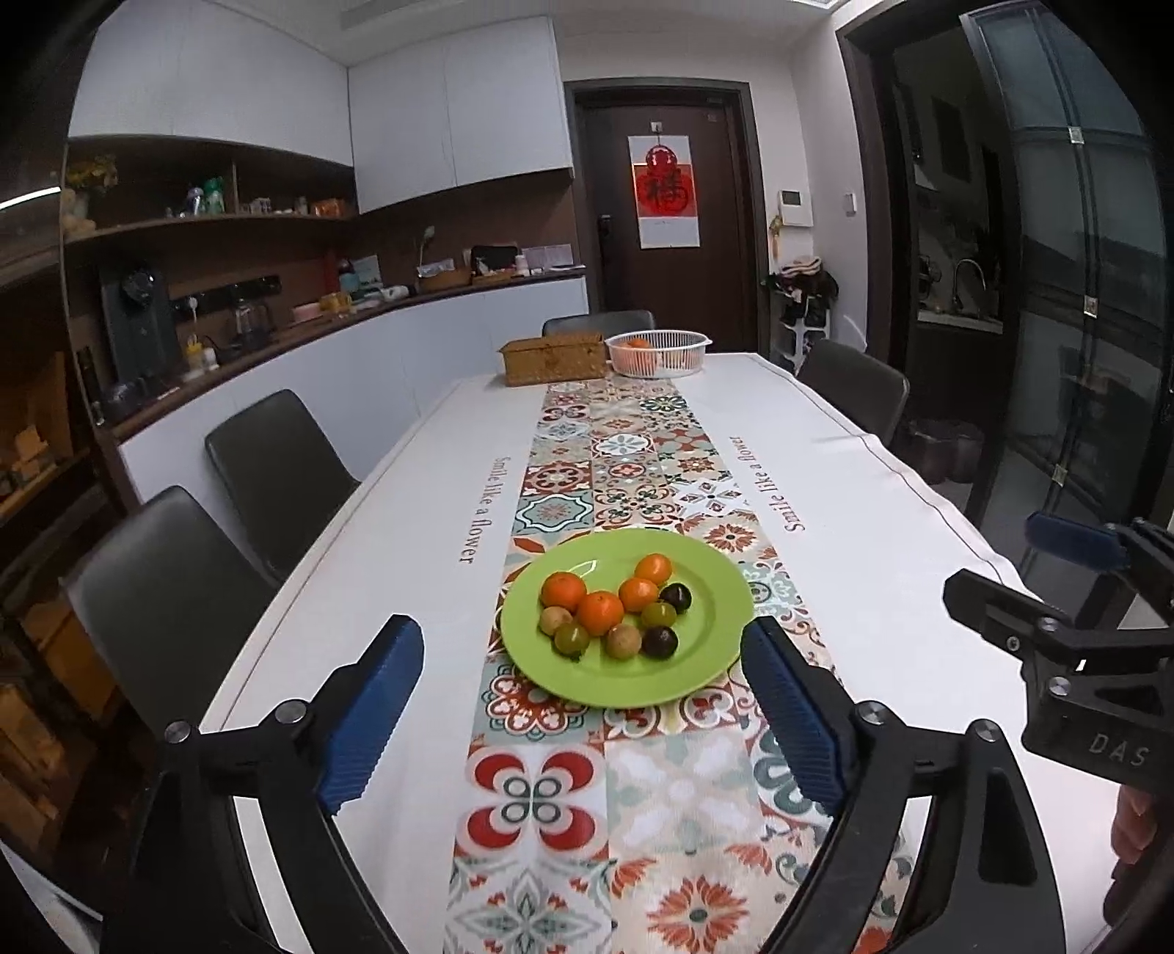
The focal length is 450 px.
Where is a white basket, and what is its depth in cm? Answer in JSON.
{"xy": [679, 352], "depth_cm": 99.9}
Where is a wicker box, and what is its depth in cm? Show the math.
Location: (548, 359)
Endpoints: (504, 363), (604, 354)
Span in pixels = sqrt((604 - 504)^2 + (363 - 354)^2) = 100 px
Real span ≈ 25.1 cm
Depth = focal length * real span / span in pixels = 450 * 25.1 / 100 = 113.0 cm
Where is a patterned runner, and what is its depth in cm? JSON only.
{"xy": [666, 829], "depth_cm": 22.4}
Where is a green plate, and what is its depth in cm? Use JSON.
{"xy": [605, 558], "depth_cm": 45.6}
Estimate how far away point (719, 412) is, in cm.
82.1
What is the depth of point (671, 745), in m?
0.279
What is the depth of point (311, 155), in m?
1.178
